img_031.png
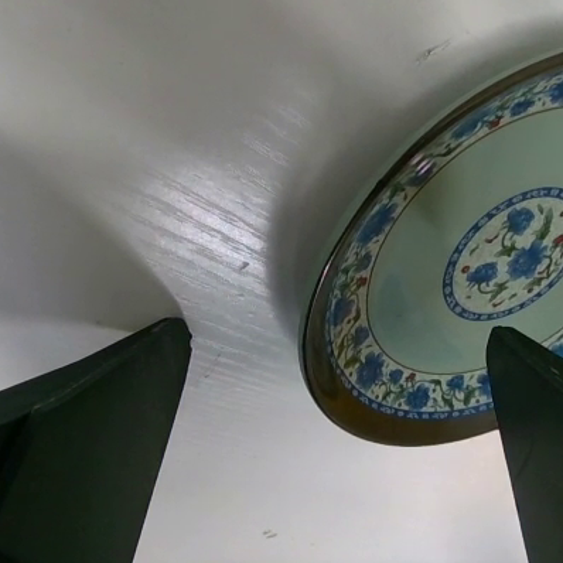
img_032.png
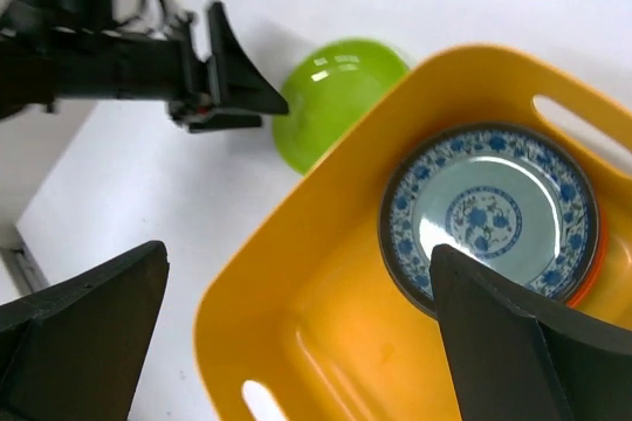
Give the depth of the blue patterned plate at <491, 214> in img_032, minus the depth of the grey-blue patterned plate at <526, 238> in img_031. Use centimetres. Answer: 16.2
